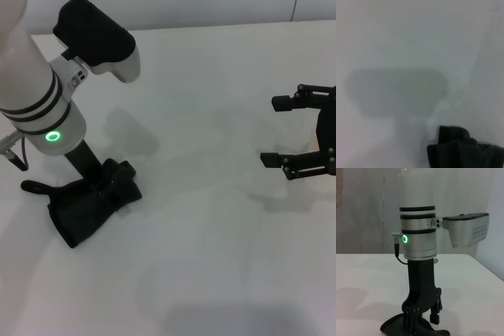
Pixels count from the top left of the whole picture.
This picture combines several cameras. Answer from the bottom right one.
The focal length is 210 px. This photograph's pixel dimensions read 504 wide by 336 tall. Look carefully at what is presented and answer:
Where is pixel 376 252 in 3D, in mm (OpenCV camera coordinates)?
(-383, 5, 1887)

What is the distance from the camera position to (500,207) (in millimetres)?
762

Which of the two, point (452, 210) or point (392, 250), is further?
point (392, 250)

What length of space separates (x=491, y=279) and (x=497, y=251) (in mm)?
146

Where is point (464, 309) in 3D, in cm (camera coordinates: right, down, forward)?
(11.0, 14.1, 51.9)

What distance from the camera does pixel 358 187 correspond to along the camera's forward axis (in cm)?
166.2

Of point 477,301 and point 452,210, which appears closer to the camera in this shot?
point 477,301

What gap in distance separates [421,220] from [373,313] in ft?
0.894

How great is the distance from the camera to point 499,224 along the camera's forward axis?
2.538 feet

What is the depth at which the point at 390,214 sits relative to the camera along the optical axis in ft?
5.857

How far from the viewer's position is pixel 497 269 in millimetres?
779

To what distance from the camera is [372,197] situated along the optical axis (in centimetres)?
171.0

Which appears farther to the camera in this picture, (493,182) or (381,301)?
(493,182)

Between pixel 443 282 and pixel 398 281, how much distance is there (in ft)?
0.436

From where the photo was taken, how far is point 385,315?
18.49 inches

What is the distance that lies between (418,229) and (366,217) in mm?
1536

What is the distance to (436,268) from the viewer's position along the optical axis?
71.9 centimetres
